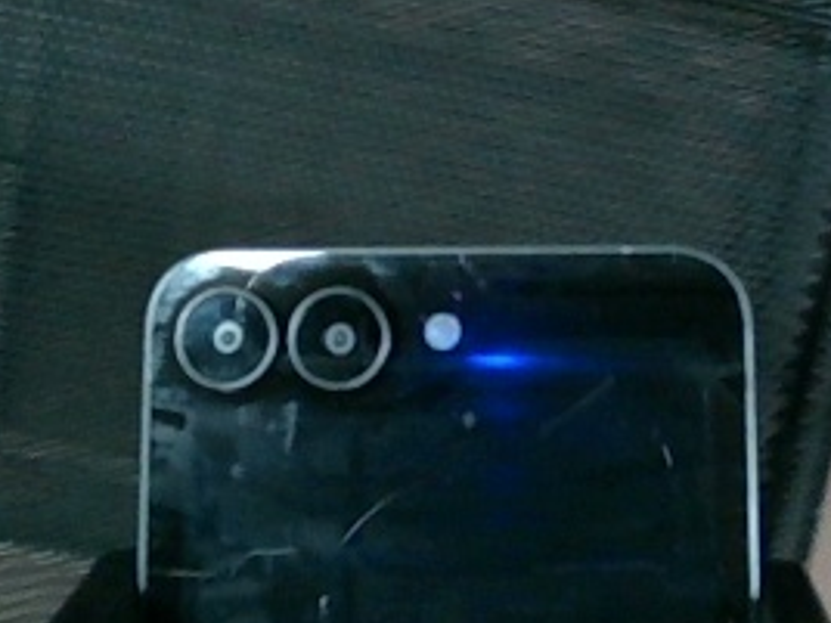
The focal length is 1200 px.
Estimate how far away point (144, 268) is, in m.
0.400
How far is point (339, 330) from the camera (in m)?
0.146
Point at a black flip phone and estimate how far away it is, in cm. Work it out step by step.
Position in the image: (451, 534)
Edge pixels: (141, 578), (755, 578)
Apparent size = 755 - 141 = 614 px
Actual size ≈ 7.4 cm
Depth = focal length × actual size / apparent size = 1200 × 7.4 / 614 = 14.5 cm
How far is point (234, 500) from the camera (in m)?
0.145
